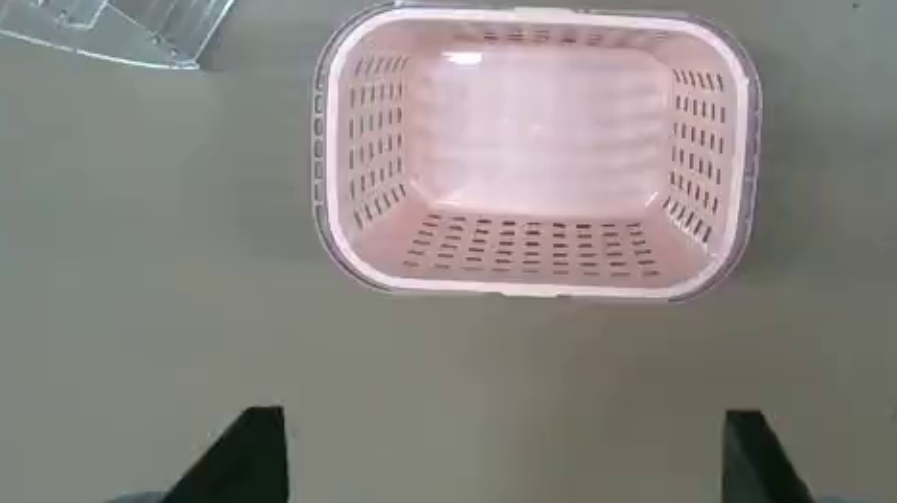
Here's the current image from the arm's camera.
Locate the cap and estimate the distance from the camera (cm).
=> No cap in view, so I can't say.
The pink basket seen at (538, 119): how wide? Reply in plain English.
=> The real width of the pink basket seen at (538, 119) is roughly 19.9 centimetres.
